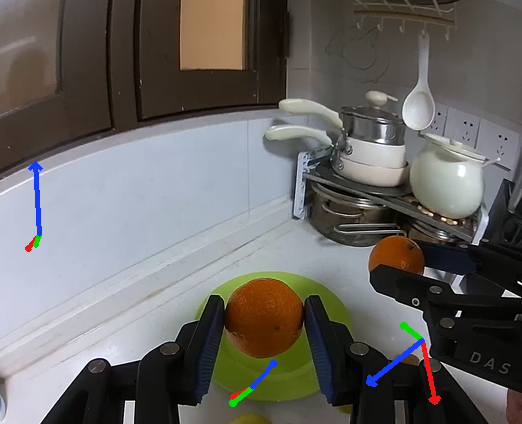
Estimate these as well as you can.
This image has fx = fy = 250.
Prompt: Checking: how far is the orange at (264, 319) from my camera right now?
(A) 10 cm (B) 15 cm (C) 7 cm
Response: (A) 10 cm

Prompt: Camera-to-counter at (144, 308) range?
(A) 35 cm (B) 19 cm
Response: (A) 35 cm

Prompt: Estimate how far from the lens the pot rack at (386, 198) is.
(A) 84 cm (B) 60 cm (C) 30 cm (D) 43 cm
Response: (D) 43 cm

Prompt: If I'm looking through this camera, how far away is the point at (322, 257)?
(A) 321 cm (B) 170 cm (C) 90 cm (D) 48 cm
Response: (D) 48 cm

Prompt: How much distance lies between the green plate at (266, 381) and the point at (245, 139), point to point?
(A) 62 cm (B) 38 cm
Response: (B) 38 cm

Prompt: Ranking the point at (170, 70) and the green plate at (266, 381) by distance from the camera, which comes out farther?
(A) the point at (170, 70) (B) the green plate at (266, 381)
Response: (A) the point at (170, 70)

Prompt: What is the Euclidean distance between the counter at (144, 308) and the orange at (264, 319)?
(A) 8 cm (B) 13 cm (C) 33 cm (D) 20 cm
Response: (C) 33 cm

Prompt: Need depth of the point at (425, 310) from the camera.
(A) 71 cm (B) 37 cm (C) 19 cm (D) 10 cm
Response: (D) 10 cm

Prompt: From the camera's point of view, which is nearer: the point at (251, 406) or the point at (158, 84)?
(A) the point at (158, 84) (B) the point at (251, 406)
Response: (B) the point at (251, 406)

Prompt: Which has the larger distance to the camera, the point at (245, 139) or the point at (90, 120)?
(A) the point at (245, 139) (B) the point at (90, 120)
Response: (A) the point at (245, 139)

